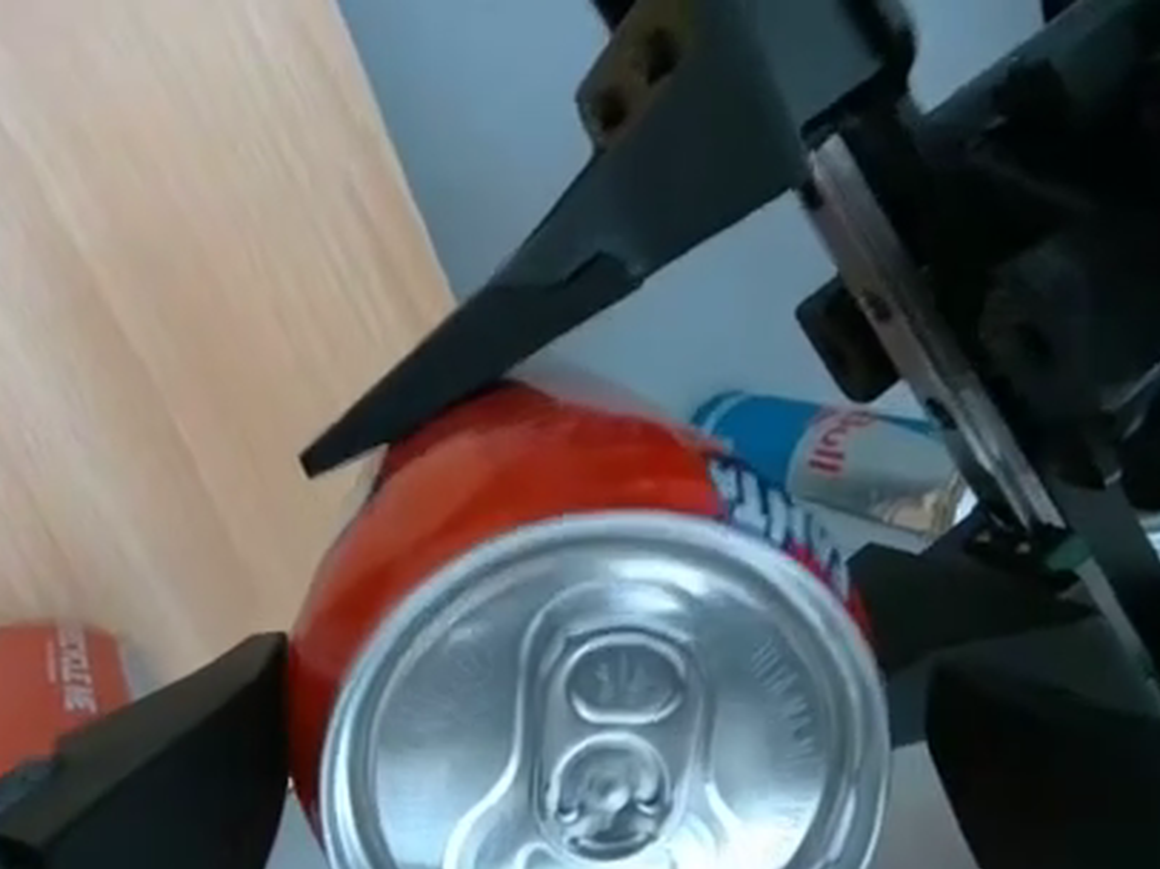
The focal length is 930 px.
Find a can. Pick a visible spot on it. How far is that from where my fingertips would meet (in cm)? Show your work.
Where the fingertips would meet: pixel (610, 685), depth ≈ 11.0 cm
Can: pixel (590, 747), depth ≈ 8.9 cm
Forward = object depth − fingertip depth = 8.9 − 11.0 = -2.1 cm
Right of the fingertips ≈ -0.4 cm
Down from the fingertips ≈ 0.2 cm
Total distance = √(forward² + right² + down²) = √((-2.1)² + (-0.4)² + 0.2²) = 2.1 cm
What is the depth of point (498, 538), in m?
0.085
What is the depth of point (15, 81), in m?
0.214
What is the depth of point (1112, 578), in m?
0.140
